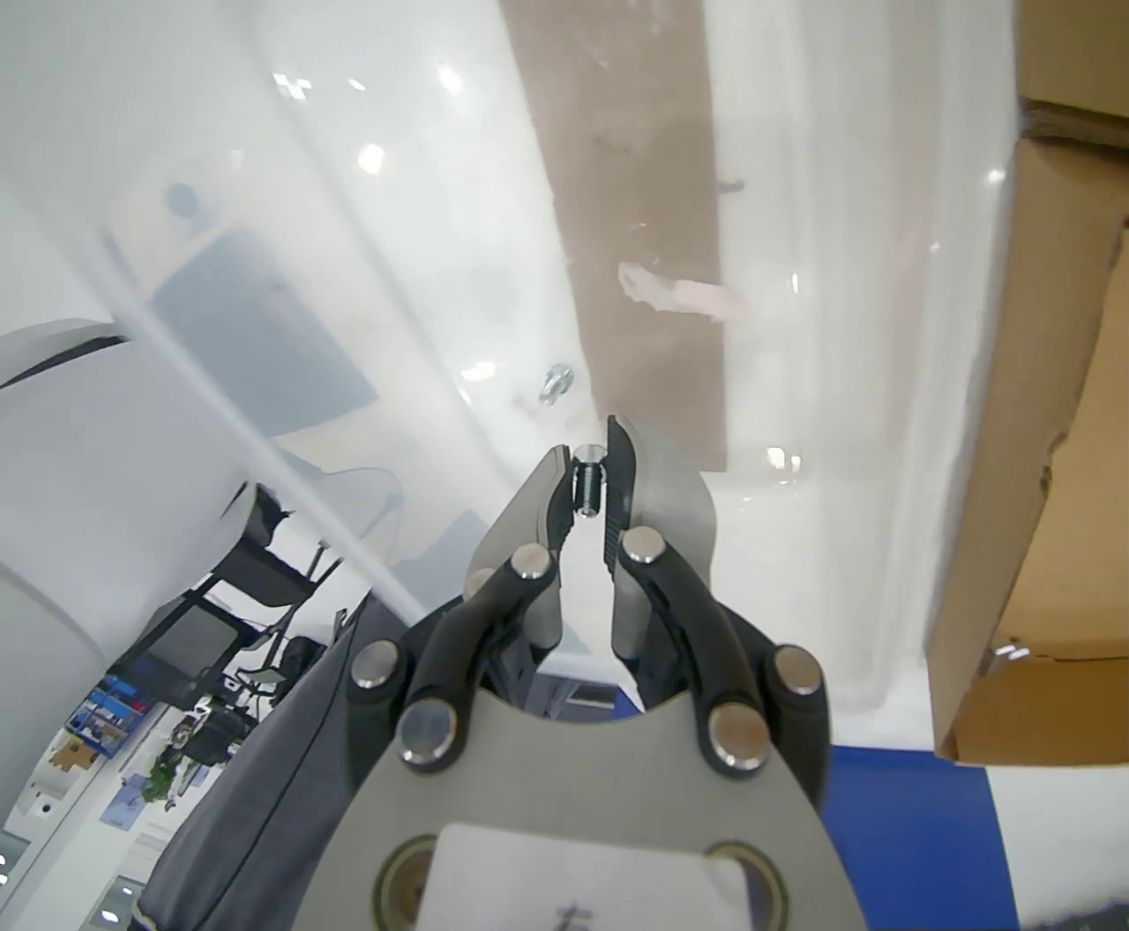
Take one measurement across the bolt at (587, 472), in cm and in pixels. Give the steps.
Actual size ~ 2.2 cm
Edges: (583, 517), (590, 445)
Size in the image = sqrt((590 - 583)**2 + (517 - 445)**2) = 72 px
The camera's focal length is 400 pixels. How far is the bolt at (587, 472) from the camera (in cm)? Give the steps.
Depth = focal length * actual size / size in the image = 400 * 2.2 / 72 = 12.2 cm
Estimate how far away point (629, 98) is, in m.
0.12
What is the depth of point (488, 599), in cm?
7.6
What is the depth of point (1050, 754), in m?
0.22
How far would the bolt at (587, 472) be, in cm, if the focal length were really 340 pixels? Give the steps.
Depth = focal length * actual size / size in the image = 340 * 2.2 / 72 = 10.4 cm
